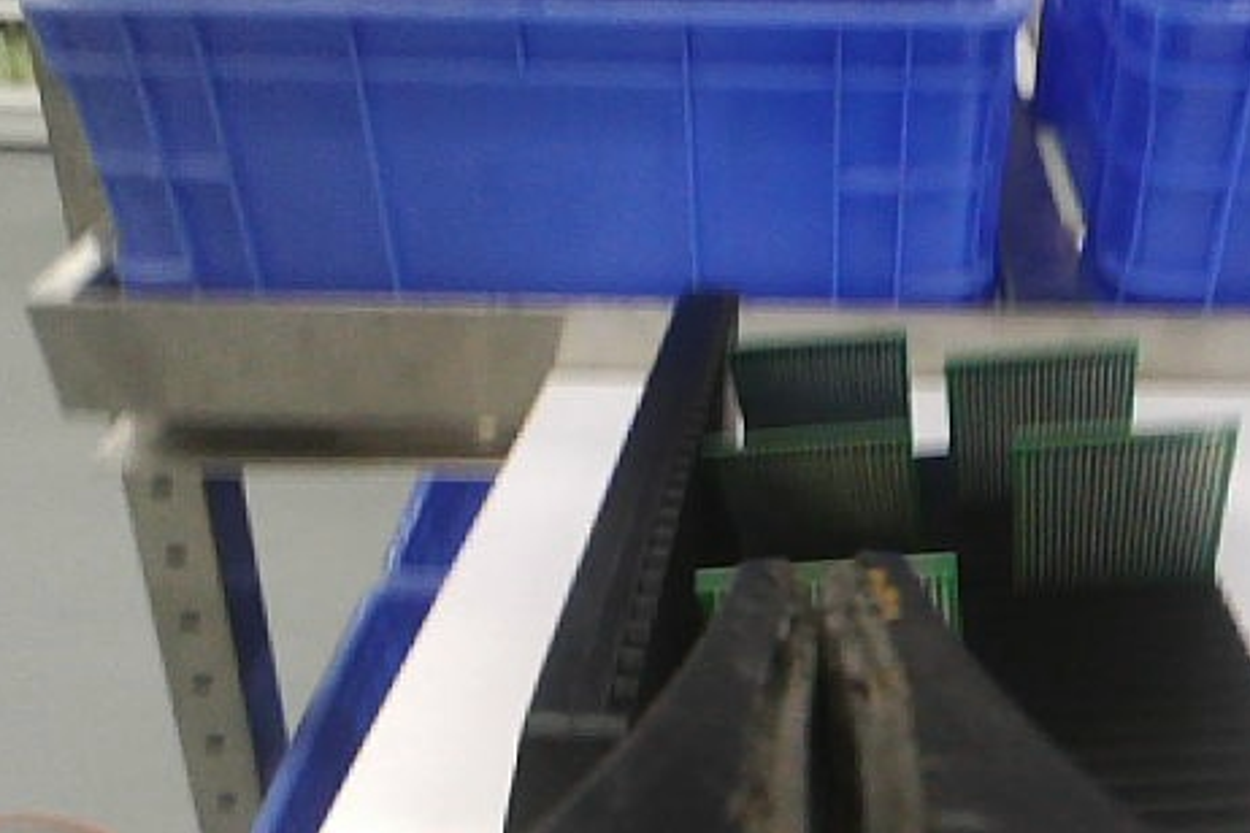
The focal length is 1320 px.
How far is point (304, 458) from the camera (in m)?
0.66
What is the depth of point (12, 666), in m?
1.58
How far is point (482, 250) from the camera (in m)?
0.61
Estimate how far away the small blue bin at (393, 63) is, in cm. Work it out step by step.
Physical size ≈ 40.6 cm
Edge pixels: (48, 61), (1014, 77)
Size in pixels = √((1014 − 48)² + (77 − 61)²) = 966 px
Distance = focal length × physical size / size in pixels = 1320 × 40.6 / 966 = 55.5 cm
